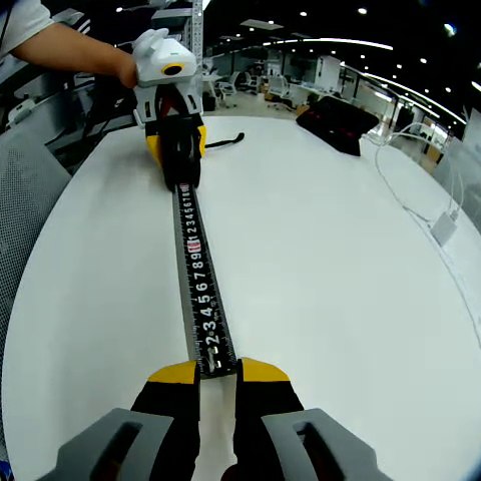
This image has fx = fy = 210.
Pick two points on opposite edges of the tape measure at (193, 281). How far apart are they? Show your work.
Physical span ≈ 2.7 cm
Endpoints: (181, 284), (215, 276)
Span in the image = √((215 − 181)² + (284 − 276)²) = 35 px
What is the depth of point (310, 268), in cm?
18.1
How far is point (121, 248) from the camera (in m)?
0.188
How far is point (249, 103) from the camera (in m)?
3.296
